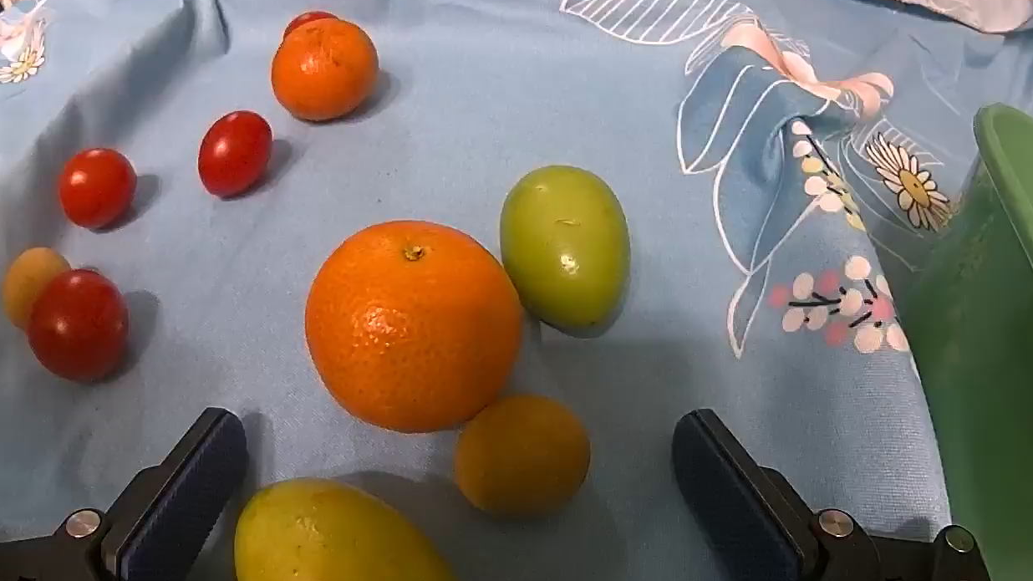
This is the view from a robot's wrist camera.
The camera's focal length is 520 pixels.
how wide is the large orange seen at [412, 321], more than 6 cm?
No
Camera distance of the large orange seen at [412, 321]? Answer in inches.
About 3.6 in
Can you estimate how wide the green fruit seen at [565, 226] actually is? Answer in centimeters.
About 3.2 cm
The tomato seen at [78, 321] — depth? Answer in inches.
About 4.1 in
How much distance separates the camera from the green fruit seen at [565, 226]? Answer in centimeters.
About 12.0 cm
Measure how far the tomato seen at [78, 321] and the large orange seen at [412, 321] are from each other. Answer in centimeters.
About 9.1 cm
